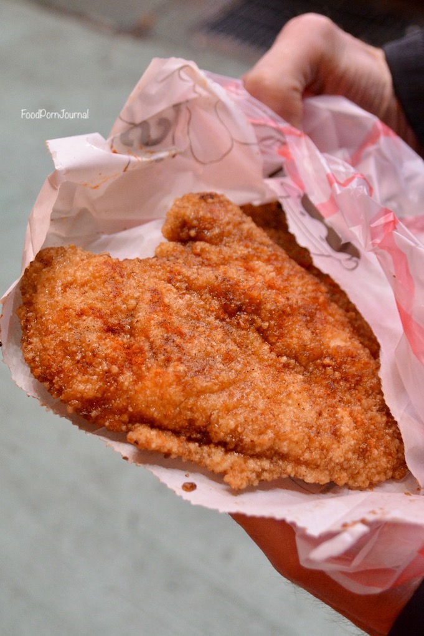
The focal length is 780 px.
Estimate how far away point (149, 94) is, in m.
0.427
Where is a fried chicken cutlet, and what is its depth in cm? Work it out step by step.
Position in the image: (212, 355)
Endpoints: (25, 275), (399, 434)
Apparent span = √((399 − 25)² + (434 − 275)²) = 406 px
Real span ≈ 19.5 cm
Distance from the camera = focal length × real span / apparent span = 780 × 19.5 / 406 = 37.5 cm
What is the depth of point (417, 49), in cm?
53.8
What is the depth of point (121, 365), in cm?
36.4
